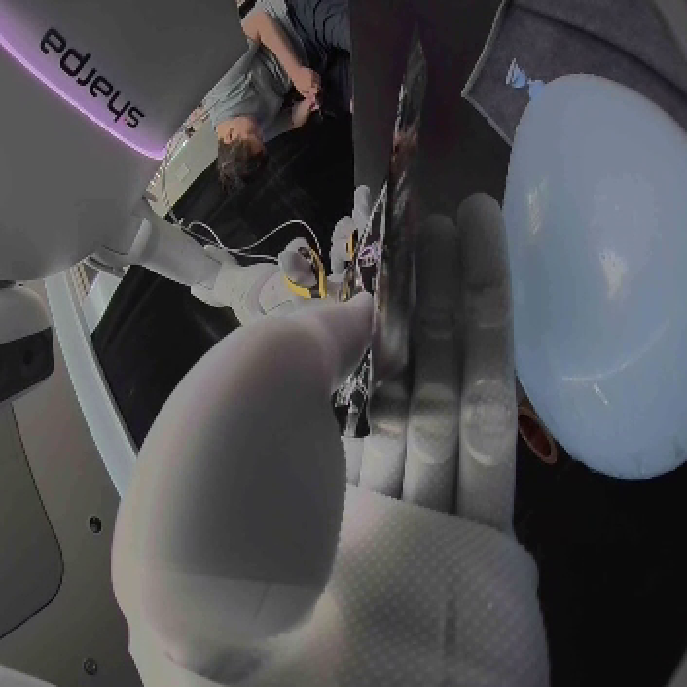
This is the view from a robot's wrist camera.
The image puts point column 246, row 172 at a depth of 0.966 m.
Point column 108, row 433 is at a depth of 1.225 m.
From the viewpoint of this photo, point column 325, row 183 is 1.358 m away.
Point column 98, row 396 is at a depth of 1.298 m.
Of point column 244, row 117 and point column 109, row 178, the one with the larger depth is point column 244, row 117.
